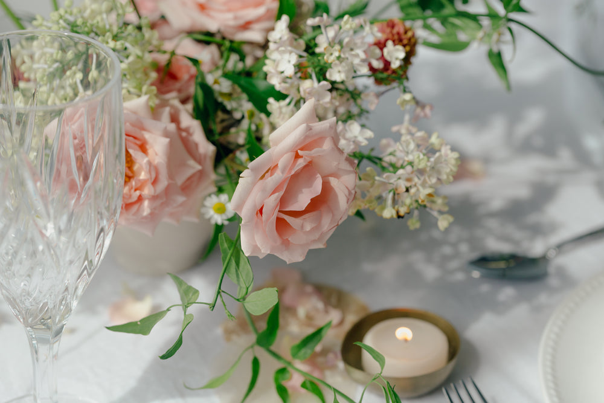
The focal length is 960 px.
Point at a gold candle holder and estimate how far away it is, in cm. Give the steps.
Location: (408, 382)
Edge pixels: (342, 345), (456, 357)
Size in the image = √((456 - 342)² + (357 - 345)²) = 115 px
Physical size ≈ 6.8 cm
Depth = focal length × physical size / size in the image = 960 × 6.8 / 115 = 56.8 cm
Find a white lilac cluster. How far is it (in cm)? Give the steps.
Location: (326, 72)
Edge pixels: (269, 32), (374, 106)
Size in the image = √((374 - 269)² + (106 - 32)²) = 128 px
Physical size ≈ 7.4 cm
Depth = focal length × physical size / size in the image = 960 × 7.4 / 128 = 55.5 cm
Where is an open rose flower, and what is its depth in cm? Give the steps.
Location: (295, 189)
Edge pixels: (261, 257), (326, 120)
Size in the image = √((326 - 261)² + (257 - 120)²) = 152 px
Physical size ≈ 7.8 cm
Depth = focal length × physical size / size in the image = 960 × 7.8 / 152 = 49.3 cm
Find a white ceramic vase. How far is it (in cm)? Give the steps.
Location: (161, 247)
Edge pixels: (113, 254), (208, 240)
Size in the image = √((208 - 113)² + (254 - 240)²) = 96 px
Physical size ≈ 6.4 cm
Depth = focal length × physical size / size in the image = 960 × 6.4 / 96 = 64.0 cm
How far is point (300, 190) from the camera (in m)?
0.50
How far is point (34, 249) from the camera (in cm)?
48.9
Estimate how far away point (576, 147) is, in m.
0.78
